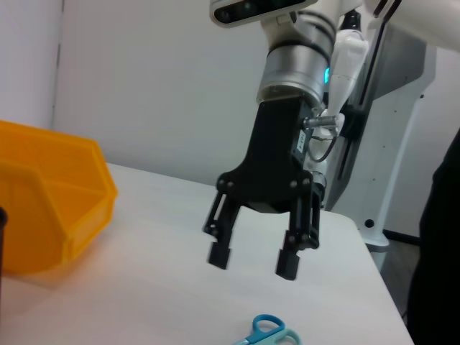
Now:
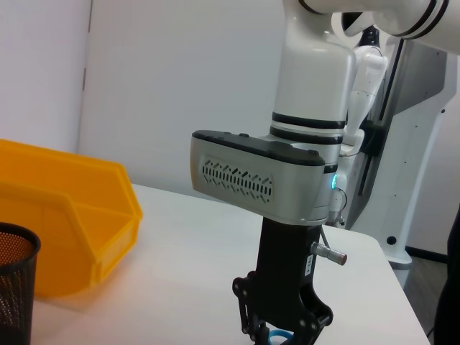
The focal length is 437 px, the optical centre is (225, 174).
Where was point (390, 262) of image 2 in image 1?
[367, 244]
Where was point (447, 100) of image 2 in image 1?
[426, 86]
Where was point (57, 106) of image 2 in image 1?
[31, 82]
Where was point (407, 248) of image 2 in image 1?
[384, 231]
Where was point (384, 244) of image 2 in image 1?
[361, 226]
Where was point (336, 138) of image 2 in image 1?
moved
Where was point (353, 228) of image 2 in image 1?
[332, 210]
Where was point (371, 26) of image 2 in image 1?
[353, 10]
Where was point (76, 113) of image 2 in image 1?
[51, 90]
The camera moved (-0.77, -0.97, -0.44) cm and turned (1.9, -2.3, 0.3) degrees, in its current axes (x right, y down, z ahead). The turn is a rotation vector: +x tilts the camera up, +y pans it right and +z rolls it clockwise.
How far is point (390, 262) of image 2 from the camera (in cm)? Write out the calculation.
In image 1: (367, 244)
Lens distortion: small
With the camera's turn undone = (367, 244) rotated by (-1.9, 2.3, -0.3) degrees = (388, 259)
Parallax in y = 259 - 262 = -3 px, too small to triangulate
Estimated depth ~ 217.3 cm
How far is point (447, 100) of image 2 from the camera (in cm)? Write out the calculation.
In image 1: (426, 86)
Lens distortion: small
With the camera's turn undone = (426, 86) rotated by (-1.9, 2.3, -0.3) degrees = (446, 98)
Parallax in y = 98 - 100 = -2 px, too small to triangulate
Estimated depth ~ 191.9 cm
